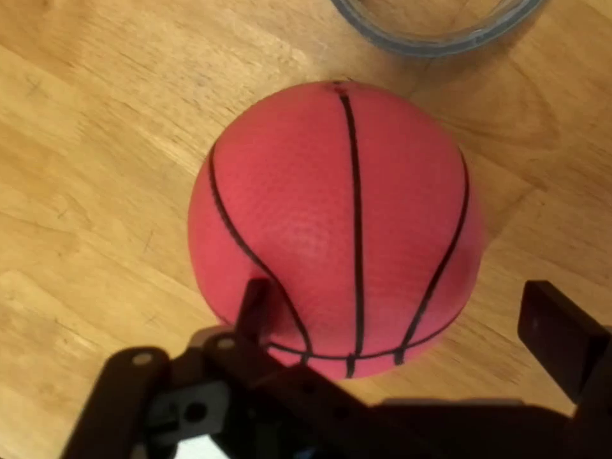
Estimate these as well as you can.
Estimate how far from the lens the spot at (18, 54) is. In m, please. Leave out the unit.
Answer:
0.260
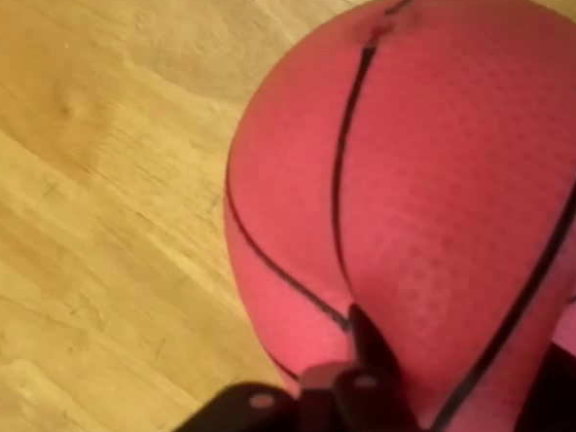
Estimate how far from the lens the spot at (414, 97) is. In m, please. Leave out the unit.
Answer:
0.142
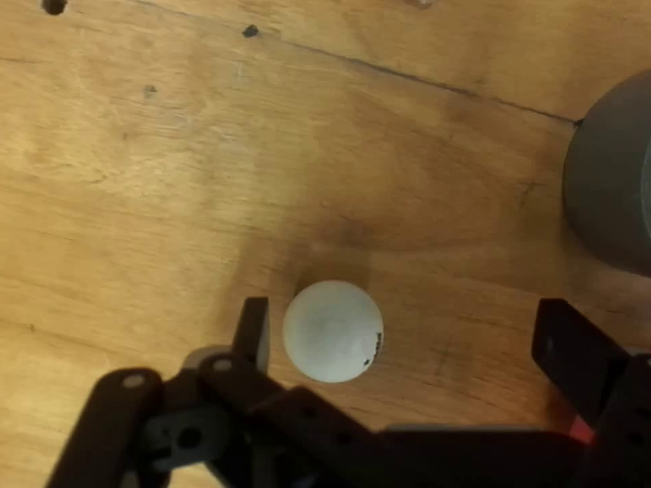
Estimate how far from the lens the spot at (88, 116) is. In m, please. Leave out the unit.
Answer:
0.200
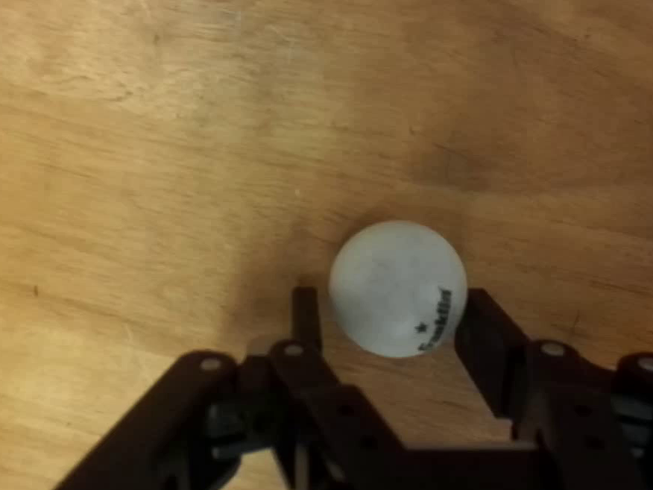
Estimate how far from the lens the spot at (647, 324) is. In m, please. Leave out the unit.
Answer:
0.191
